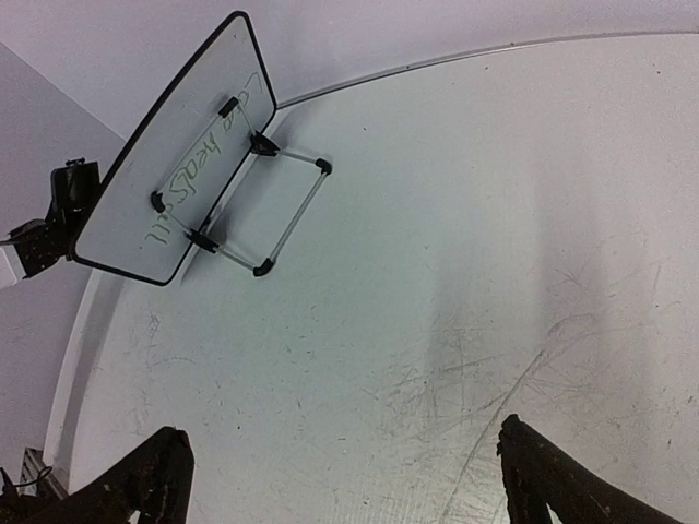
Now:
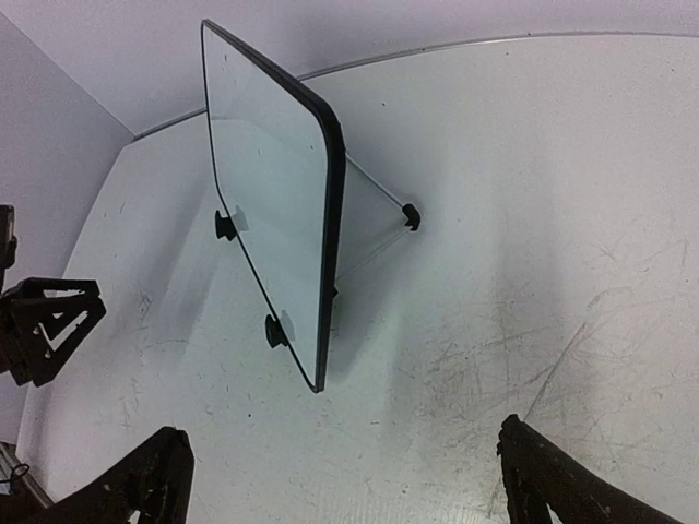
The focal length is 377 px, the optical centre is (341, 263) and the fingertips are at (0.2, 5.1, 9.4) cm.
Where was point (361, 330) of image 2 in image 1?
[334, 353]
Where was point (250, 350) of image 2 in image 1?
[241, 369]
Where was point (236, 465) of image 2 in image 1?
[227, 471]
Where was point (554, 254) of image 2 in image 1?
[516, 281]
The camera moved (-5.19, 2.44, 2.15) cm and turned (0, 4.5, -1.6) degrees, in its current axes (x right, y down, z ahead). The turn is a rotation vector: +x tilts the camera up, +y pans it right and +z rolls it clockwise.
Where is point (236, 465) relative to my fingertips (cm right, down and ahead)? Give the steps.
Match in image 1: (227, 471)
Lens distortion: too large to triangulate
Depth ≈ 29.7 cm
Right of the camera ≈ -9.5 cm
Down from the camera ≈ 18.2 cm
Offset = (right, down, depth) − fingertips = (-9.5, 18.2, 29.7) − (0.2, 5.1, 9.4) = (-9.7, 13.1, 20.3) cm
Between the fingers? no
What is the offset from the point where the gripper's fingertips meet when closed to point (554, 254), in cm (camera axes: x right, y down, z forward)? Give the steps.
Match in image 1: (516, 281)
Lens distortion: too large to triangulate
Depth ≈ 26.5 cm
Right of the camera ≈ 16.8 cm
Down from the camera ≈ -0.7 cm
Offset = (right, down, depth) − fingertips = (16.8, -0.7, 26.5) − (0.2, 5.1, 9.4) = (16.6, -5.8, 17.1) cm
Between the fingers? no
